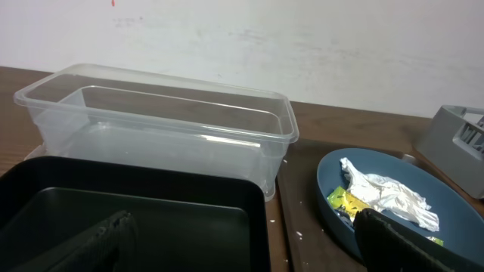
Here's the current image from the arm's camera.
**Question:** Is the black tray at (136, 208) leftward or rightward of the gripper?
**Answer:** Left.

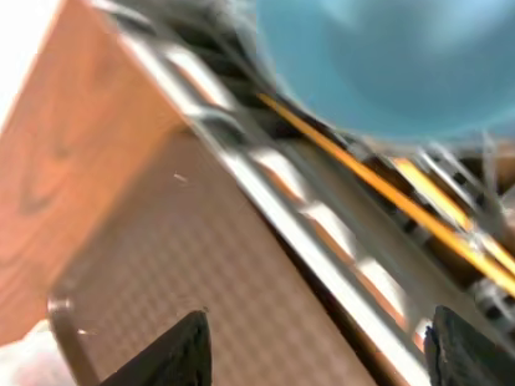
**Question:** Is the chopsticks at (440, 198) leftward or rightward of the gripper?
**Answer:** Right.

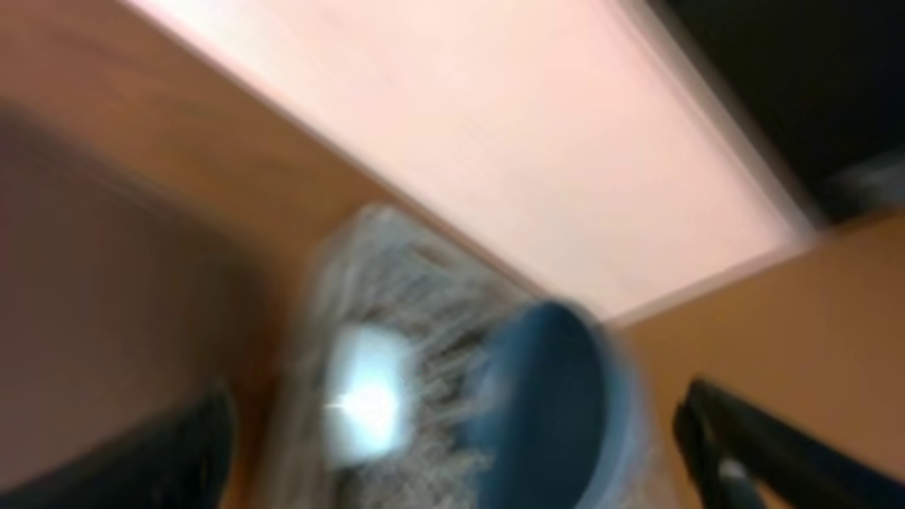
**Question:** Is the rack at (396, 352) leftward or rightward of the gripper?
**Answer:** Left.

